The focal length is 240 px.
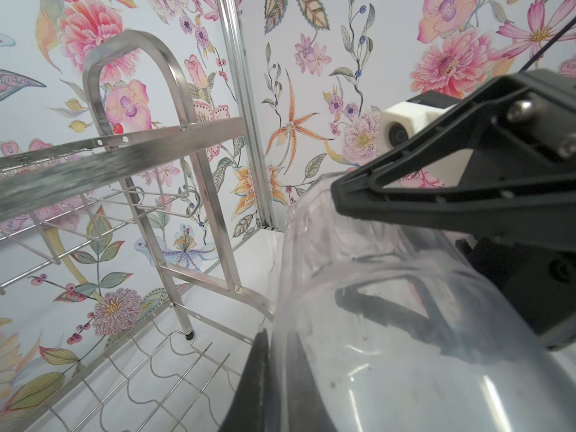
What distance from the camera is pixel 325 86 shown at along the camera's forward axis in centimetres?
57.2

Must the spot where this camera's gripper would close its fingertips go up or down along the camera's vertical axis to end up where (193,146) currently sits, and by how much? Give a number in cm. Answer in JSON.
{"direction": "up", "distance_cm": 8.7}

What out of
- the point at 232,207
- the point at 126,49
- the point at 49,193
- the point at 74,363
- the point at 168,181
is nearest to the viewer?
the point at 49,193

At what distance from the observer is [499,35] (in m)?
0.403

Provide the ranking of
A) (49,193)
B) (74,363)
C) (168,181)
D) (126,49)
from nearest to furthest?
(49,193), (126,49), (74,363), (168,181)

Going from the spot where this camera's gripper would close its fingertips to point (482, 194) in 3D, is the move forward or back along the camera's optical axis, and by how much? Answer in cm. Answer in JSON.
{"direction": "back", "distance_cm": 2.1}

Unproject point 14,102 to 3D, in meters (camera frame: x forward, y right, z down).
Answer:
(0.336, -0.403, -0.156)

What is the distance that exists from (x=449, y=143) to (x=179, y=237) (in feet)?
1.975

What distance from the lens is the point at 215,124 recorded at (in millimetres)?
155

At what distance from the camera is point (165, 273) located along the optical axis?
0.371m

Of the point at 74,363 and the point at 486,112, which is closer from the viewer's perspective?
the point at 486,112

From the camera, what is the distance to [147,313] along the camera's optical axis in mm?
528

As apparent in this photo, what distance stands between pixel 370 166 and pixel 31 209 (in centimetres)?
12.4

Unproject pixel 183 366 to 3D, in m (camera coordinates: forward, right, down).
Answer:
(0.387, -0.168, 0.225)

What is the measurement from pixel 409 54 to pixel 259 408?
58.0 cm

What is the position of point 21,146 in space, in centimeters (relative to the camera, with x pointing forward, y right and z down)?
(34.7, -40.4, -9.9)

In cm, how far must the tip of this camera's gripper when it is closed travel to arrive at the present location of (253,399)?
3.1

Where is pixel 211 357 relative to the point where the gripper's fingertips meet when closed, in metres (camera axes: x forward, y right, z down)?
(0.300, -0.121, 0.166)

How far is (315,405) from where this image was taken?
0.063 metres

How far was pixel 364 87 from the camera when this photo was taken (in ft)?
1.749

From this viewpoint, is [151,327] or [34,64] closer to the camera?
[34,64]

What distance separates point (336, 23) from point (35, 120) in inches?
22.53

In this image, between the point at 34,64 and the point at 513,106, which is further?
the point at 34,64

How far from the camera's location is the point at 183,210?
0.593 metres

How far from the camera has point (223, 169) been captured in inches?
26.62

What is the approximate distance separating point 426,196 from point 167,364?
46.0 cm
